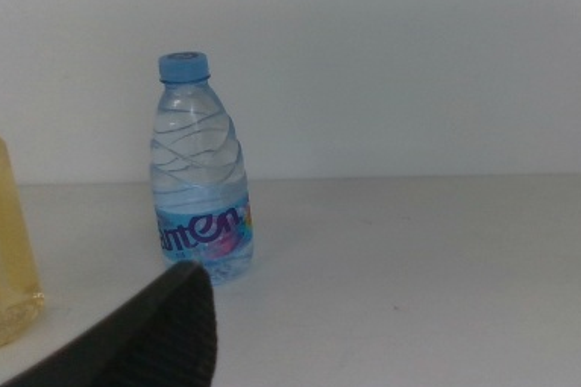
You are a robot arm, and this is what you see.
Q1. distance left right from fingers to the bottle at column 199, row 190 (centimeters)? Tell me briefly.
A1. Approximately 13.3 cm to the left.

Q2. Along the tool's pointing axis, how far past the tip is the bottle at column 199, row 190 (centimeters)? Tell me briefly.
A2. Around 32.2 cm to go.

